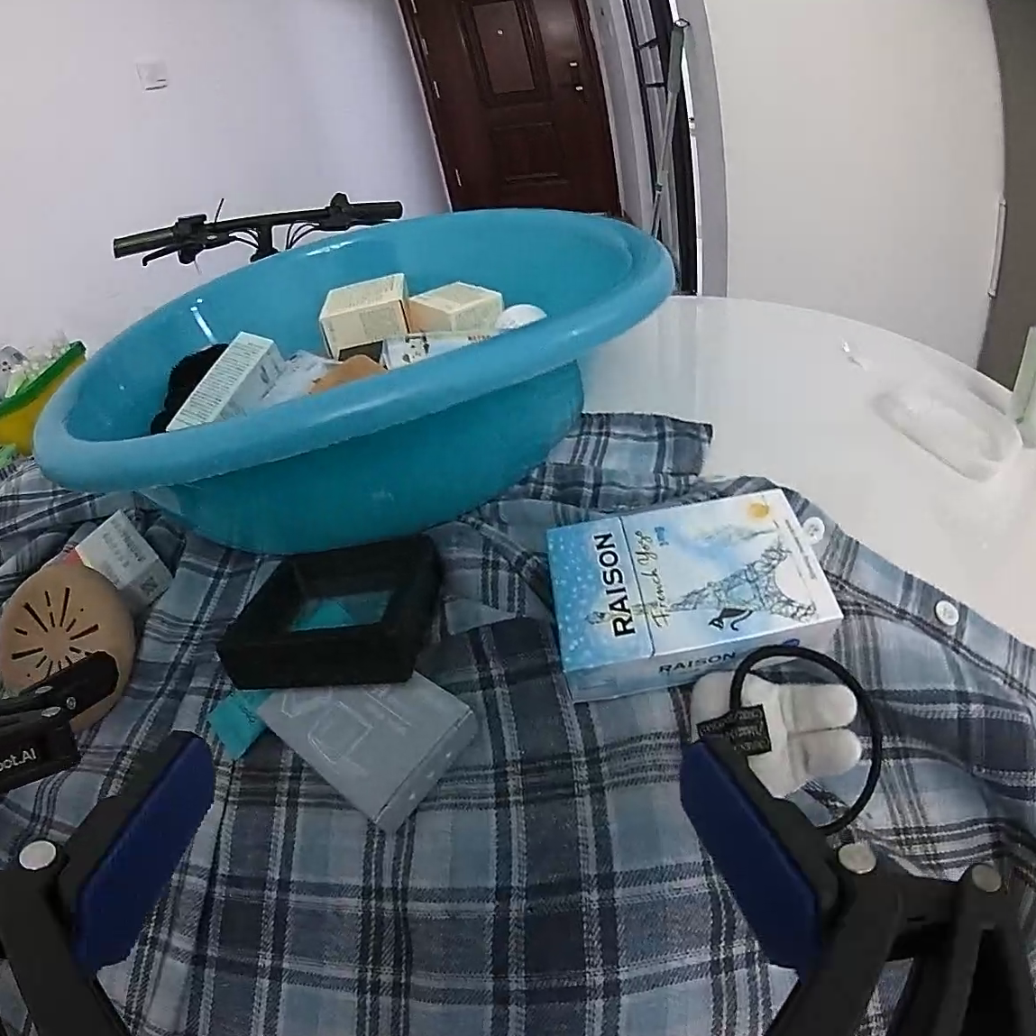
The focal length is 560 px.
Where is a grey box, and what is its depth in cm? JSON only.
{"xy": [388, 741], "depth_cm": 16.5}
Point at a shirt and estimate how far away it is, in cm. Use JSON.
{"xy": [537, 961], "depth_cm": 12.1}
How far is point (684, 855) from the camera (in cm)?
12.9
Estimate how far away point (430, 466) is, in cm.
19.7
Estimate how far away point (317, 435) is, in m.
0.143
